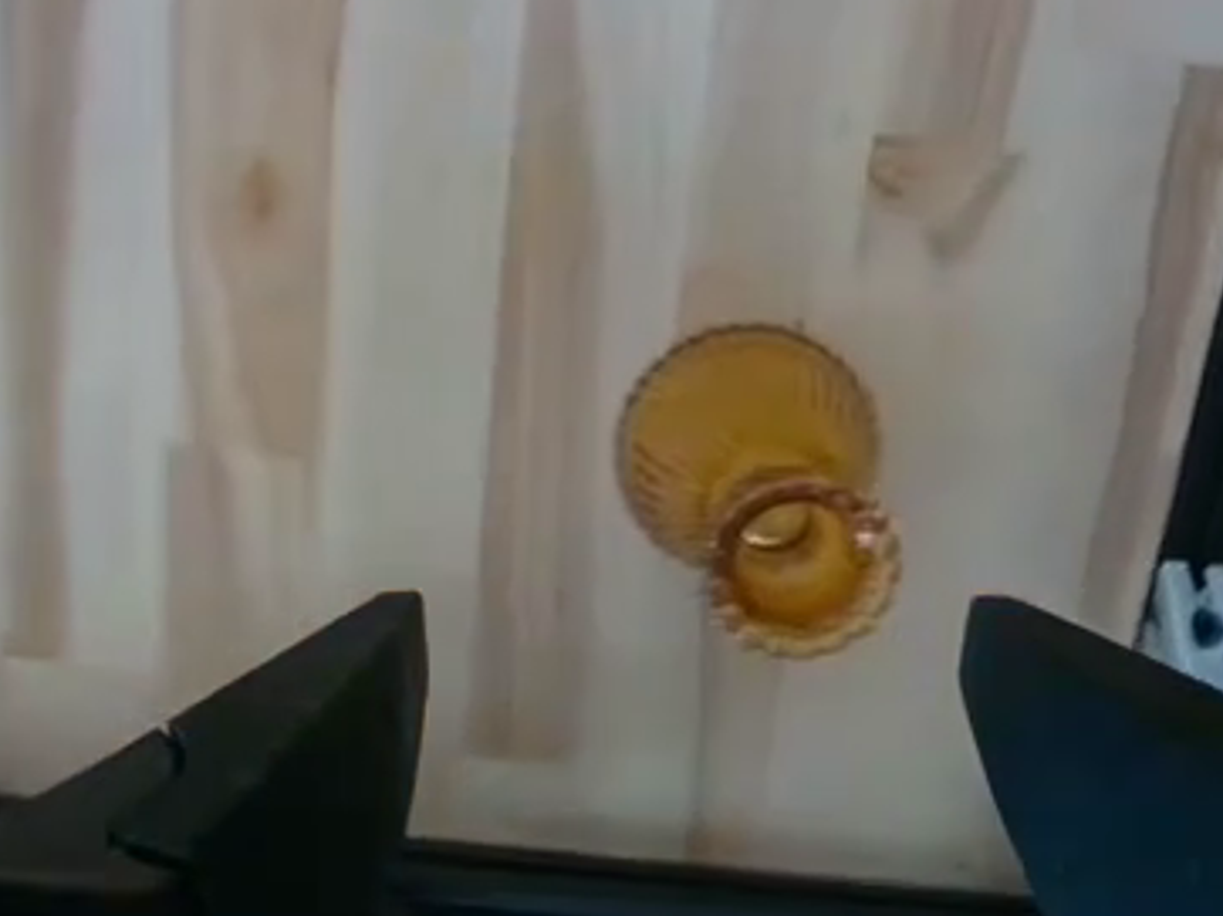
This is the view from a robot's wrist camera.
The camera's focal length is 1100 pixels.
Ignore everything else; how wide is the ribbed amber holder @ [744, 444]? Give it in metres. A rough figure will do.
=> 0.06 metres
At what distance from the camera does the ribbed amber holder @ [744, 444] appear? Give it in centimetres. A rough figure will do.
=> 26 centimetres
